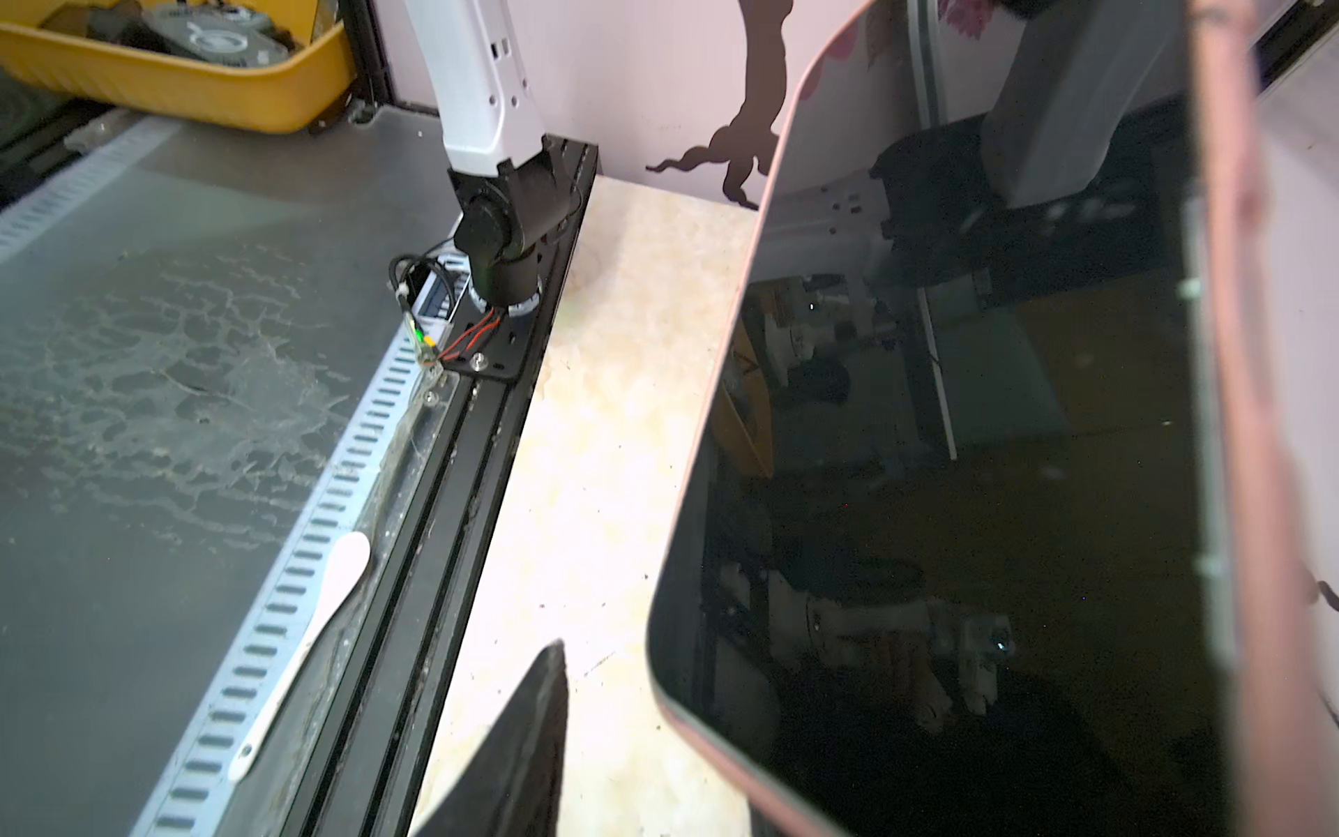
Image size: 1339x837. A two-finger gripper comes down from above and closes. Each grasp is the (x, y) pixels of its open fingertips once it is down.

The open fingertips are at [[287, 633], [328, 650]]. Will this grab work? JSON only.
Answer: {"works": true}

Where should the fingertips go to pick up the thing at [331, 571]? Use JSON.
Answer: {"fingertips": [[284, 634], [333, 651]]}

